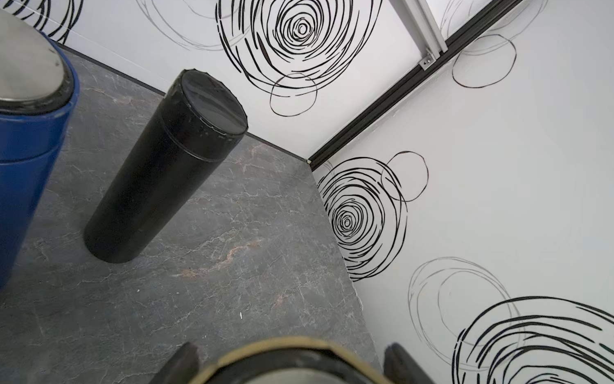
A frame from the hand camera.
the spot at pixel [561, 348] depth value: 18 in.
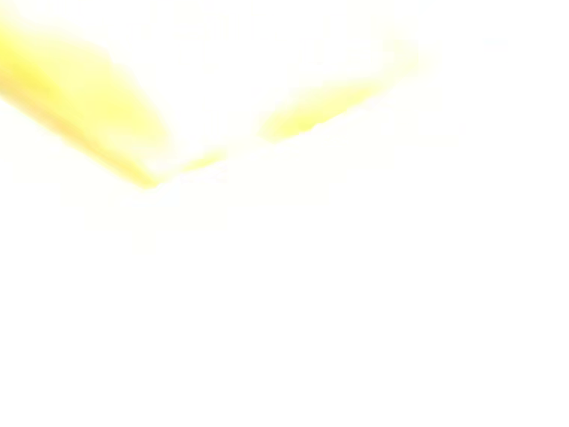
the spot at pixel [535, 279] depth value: 6 in.
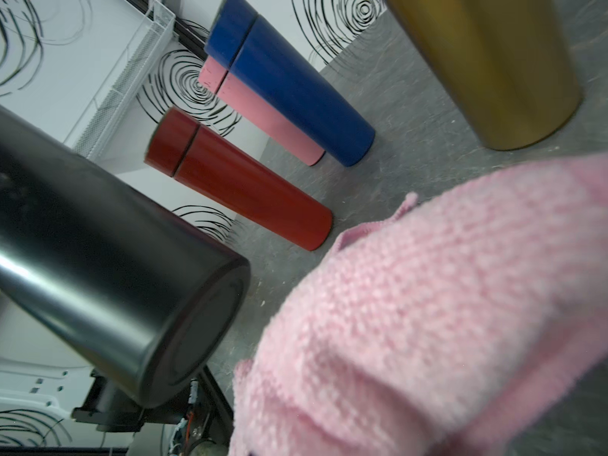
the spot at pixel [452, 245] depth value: 2 in.
